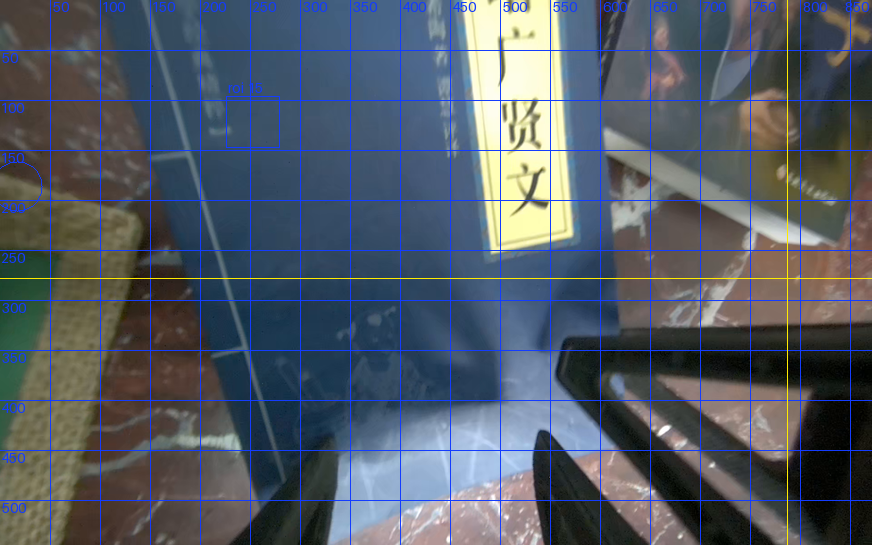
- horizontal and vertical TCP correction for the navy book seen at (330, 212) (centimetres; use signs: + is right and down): -3, -6
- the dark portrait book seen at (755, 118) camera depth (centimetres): 12
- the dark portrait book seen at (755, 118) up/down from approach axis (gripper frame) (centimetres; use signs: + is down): -8
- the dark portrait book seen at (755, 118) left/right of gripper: right
